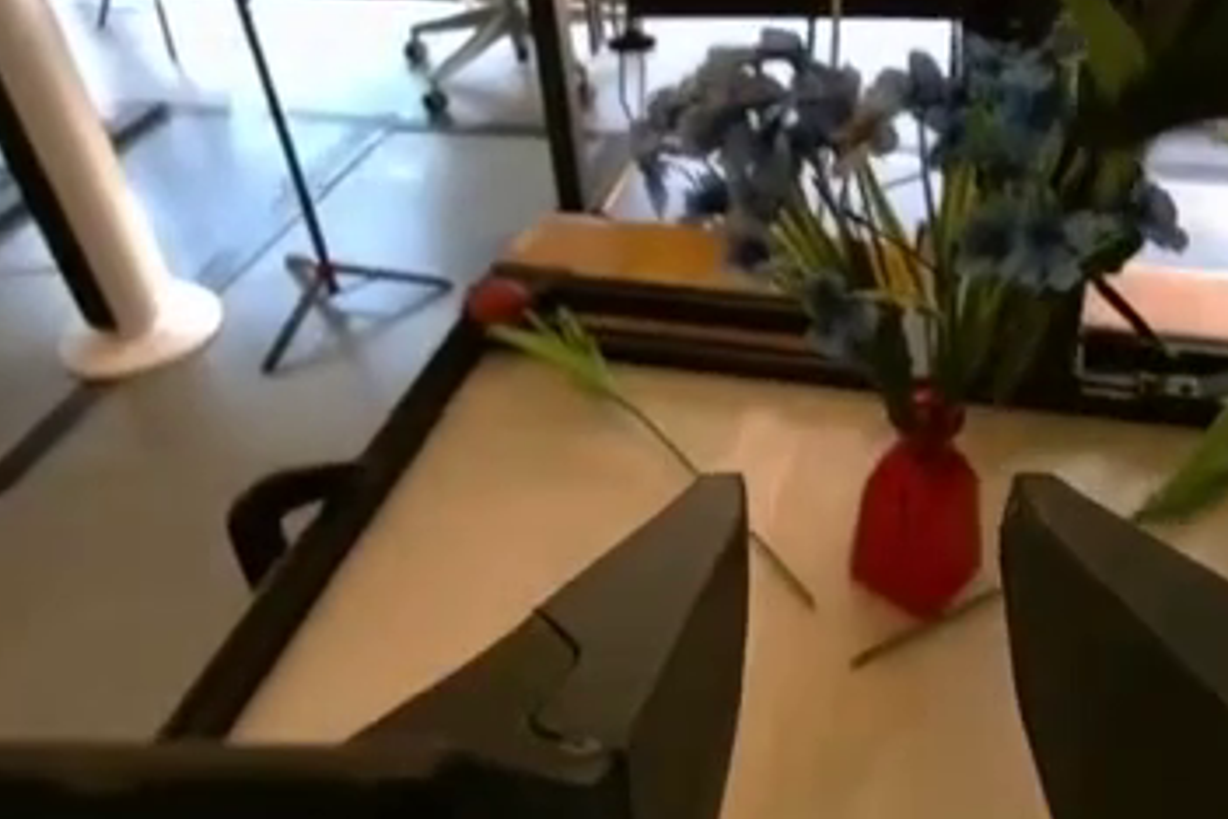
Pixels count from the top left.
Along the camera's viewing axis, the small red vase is 56.6 centimeters out.
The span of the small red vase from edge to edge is 6.1 centimeters.
